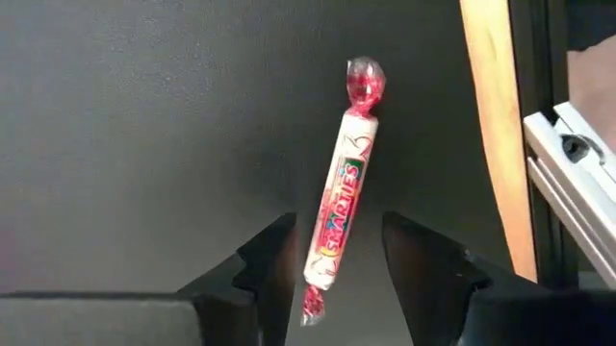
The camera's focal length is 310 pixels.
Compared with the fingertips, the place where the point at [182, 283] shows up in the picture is lower.
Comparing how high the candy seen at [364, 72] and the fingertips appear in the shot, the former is higher.
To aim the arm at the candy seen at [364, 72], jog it 0.9 centimetres right and 5.2 centimetres up.
